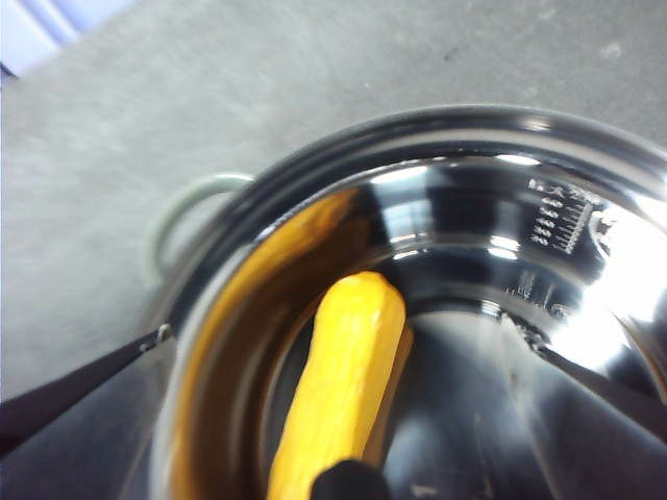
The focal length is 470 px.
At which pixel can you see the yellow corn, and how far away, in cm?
(349, 376), 21.0 cm

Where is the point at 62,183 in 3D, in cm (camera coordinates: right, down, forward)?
(-25.2, -5.8, 42.5)

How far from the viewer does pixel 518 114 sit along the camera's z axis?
194mm

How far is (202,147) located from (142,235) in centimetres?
9.3

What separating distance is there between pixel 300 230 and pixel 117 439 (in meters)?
0.13

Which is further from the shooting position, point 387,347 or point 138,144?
point 138,144

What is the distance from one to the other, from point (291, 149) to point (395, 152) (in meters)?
0.19

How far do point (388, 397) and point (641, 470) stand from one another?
0.17 m

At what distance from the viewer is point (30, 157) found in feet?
1.48

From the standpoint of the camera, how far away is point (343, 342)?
0.710ft

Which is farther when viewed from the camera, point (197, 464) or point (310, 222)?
point (310, 222)

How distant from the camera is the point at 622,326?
0.693 ft

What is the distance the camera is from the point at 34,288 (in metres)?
0.38

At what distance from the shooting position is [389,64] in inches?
16.07

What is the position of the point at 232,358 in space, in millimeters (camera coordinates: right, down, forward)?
(-49, 50, 211)

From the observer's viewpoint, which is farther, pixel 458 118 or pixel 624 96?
pixel 624 96

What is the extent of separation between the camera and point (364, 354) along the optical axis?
0.701 ft

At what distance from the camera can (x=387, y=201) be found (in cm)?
22.1
